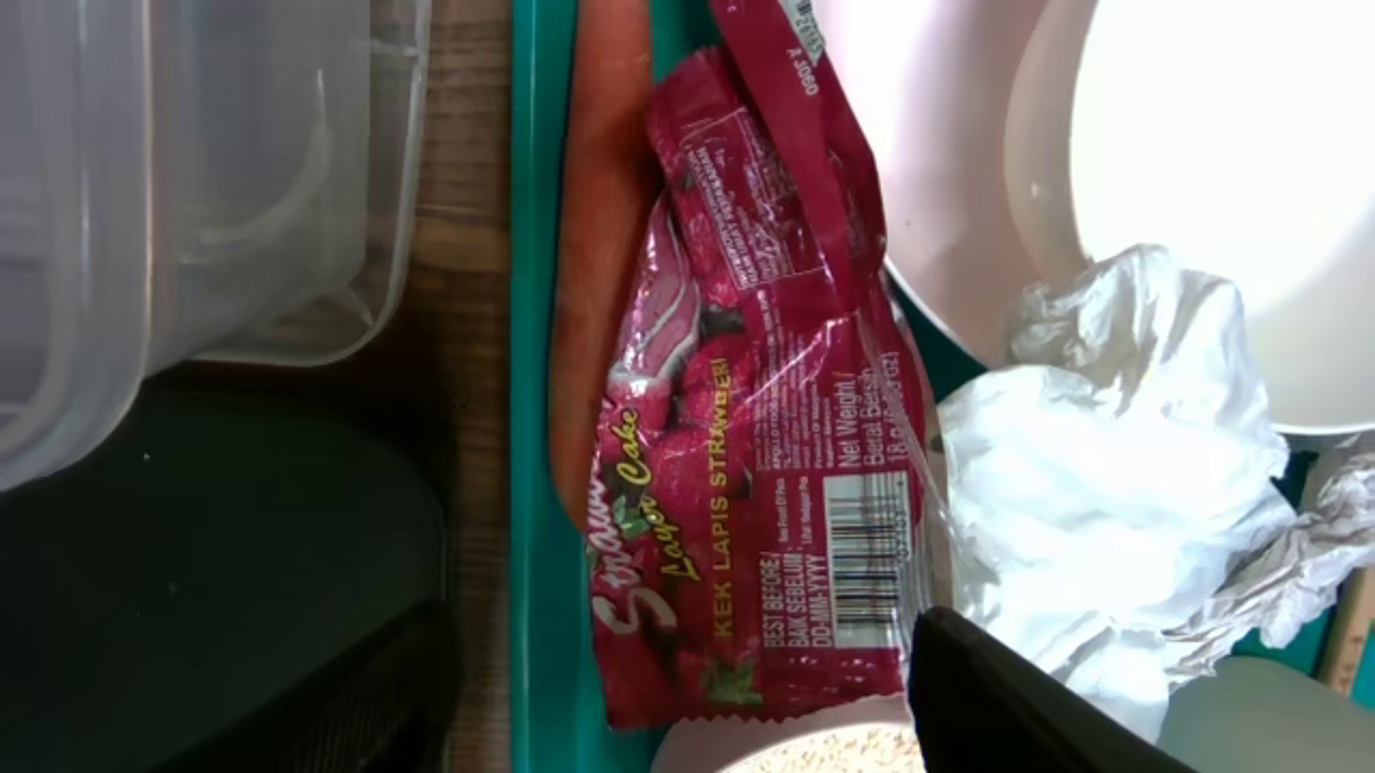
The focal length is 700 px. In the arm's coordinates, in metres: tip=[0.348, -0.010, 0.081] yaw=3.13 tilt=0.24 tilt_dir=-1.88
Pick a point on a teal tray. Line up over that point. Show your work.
Teal tray: at (533, 323)
Spot straight below the gripper: (667, 502)
Offset right in the picture ≈ -0.029 m
Offset up in the picture ≈ 0.034 m
Picture right, in the arm's axes = (cos(yaw), sin(yaw)) = (cos(3.13), sin(3.13)) = (-1.000, 0.012)
Picture up, in the arm's axes = (-sin(yaw), cos(yaw)) = (-0.012, -1.000)
Move = offset right × picture right + offset up × picture up = -0.029 × (-1.000, 0.012) + 0.034 × (-0.012, -1.000) = (0.029, -0.034) m
Goal = tip + move = (0.348, -0.010) + (0.029, -0.034) = (0.377, -0.044) m
Length of the move = √(0.029² + (-0.034)²) = 0.045 m
Lined up before the move (within 0.02 m)? 0.045 ≥ 0.02, so no
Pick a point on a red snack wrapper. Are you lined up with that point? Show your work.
Red snack wrapper: at (740, 430)
Spot straight below the gripper: (667, 502)
Offset right in the picture ≈ 0.015 m
Offset up in the picture ≈ 0.013 m
Picture right, in the arm's axes = (cos(yaw), sin(yaw)) = (cos(3.13), sin(3.13)) = (-1.000, 0.012)
Picture up, in the arm's axes = (-sin(yaw), cos(yaw)) = (-0.012, -1.000)
Move = offset right × picture right + offset up × picture up = 0.015 × (-1.000, 0.012) + 0.013 × (-0.012, -1.000) = (-0.015, -0.013) m
Goal = tip + move = (0.348, -0.010) + (-0.015, -0.013) = (0.333, -0.023) m
Length of the move = √((-0.015)² + (-0.013)²) = 0.01985 m
Lined up (within 0.02 m)? 0.01985 < 0.02, so yes
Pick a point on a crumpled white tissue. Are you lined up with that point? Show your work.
Crumpled white tissue: at (1077, 494)
Spot straight below the gripper: (667, 502)
Offset right in the picture ≈ 0.075 m
Offset up in the picture ≈ 0.007 m
Picture right, in the arm's axes = (cos(yaw), sin(yaw)) = (cos(3.13), sin(3.13)) = (-1.000, 0.012)
Picture up, in the arm's axes = (-sin(yaw), cos(yaw)) = (-0.012, -1.000)
Move = offset right × picture right + offset up × picture up = 0.075 × (-1.000, 0.012) + 0.007 × (-0.012, -1.000) = (-0.075, -0.006) m
Goal = tip + move = (0.348, -0.010) + (-0.075, -0.006) = (0.273, -0.016) m
Length of the move = √((-0.075)² + (-0.006)²) = 0.075 m
Lined up (within 0.02 m)? 0.075 ≥ 0.02, so no
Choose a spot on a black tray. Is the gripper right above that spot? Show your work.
Black tray: at (194, 580)
Spot straight below the gripper: (667, 502)
Offset right in the picture ≈ -0.121 m
Offset up in the picture ≈ -0.035 m
Picture right, in the arm's axes = (cos(yaw), sin(yaw)) = (cos(3.13), sin(3.13)) = (-1.000, 0.012)
Picture up, in the arm's axes = (-sin(yaw), cos(yaw)) = (-0.012, -1.000)
Move = offset right × picture right + offset up × picture up = -0.121 × (-1.000, 0.012) + (-0.035) × (-0.012, -1.000) = (0.121, 0.034) m
Goal = tip + move = (0.348, -0.010) + (0.121, 0.034) = (0.469, 0.024) m
Length of the move = √(0.121² + 0.034²) = 0.126 m
Lined up (within 0.02 m)? 0.126 ≥ 0.02, so no
